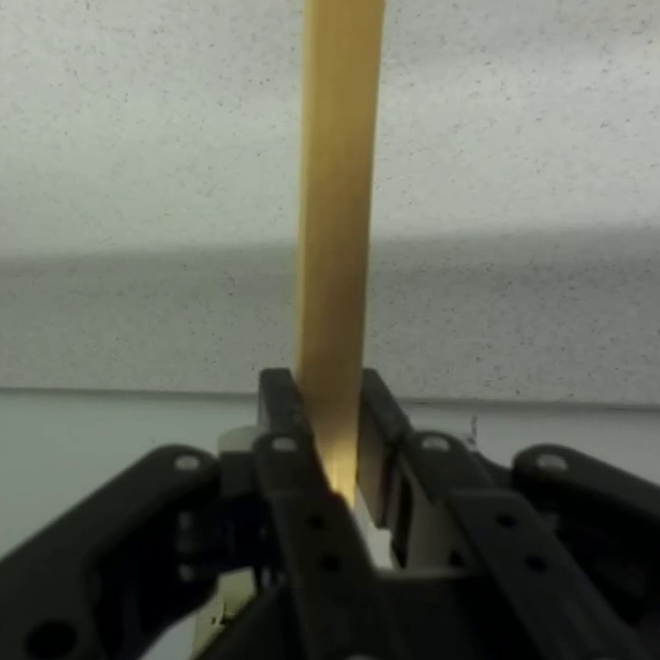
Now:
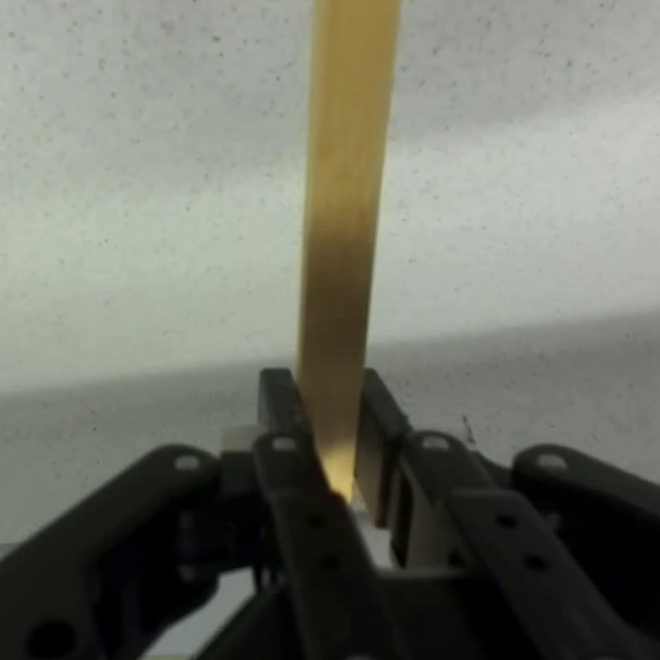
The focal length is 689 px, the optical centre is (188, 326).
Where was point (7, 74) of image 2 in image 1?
out of view
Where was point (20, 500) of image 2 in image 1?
[154, 354]
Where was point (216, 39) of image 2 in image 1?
out of view
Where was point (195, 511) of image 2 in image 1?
on the gripper
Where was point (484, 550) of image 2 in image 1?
on the gripper
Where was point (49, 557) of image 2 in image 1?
on the gripper
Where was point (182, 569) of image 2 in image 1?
on the gripper
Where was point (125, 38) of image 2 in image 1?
out of view
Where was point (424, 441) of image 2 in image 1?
on the gripper
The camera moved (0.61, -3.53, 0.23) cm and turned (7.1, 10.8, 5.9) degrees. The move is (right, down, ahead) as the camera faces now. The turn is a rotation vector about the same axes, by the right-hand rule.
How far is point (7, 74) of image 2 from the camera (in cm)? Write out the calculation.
In image 1: out of view, so can't triangulate
Depth ≈ 26.2 cm
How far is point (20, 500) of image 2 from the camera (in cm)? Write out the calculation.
In image 1: (154, 354)
Lens distortion: small
Corrected for the turn = (154, 354) rotated by (-7.1, -10.8, -5.9) degrees = (27, 453)
Disparity in y = 453 - 500 = -47 px
Pixels from centre = 453 - 326 = 127 px
Depth = (focal length × move down - pixels from centre × move ahead) / disparity = (689 × (-3.53) - 127 × 0.23) / (-47) = (-2432.17 - 29.21) / (-47) = -2461.38 / (-47) = 52.4 cm
